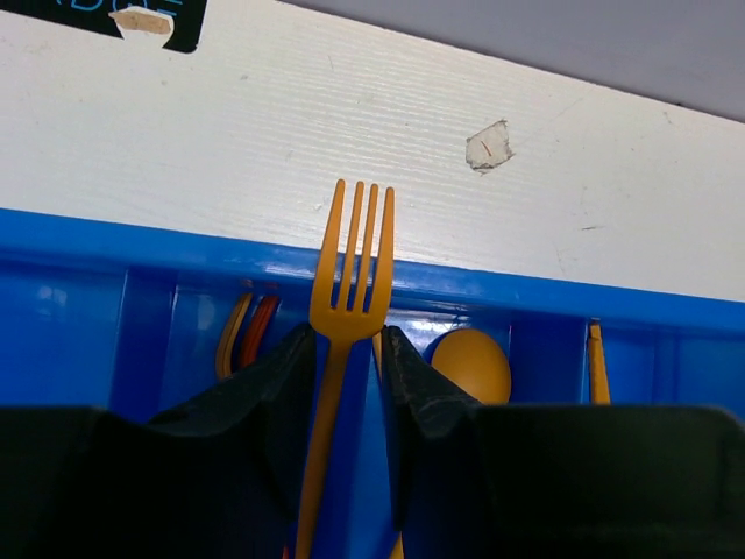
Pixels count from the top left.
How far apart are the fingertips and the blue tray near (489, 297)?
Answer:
0.047 metres
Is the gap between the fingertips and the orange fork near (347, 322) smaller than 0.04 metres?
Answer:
yep
